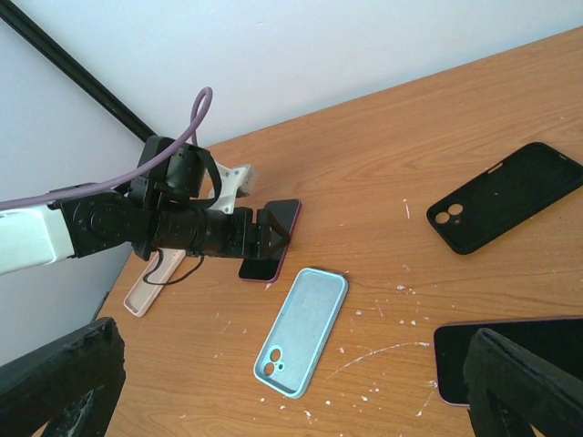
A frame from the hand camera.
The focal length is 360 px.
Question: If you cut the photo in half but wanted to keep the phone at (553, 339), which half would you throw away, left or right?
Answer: Left

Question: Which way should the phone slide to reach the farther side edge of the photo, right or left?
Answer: Left

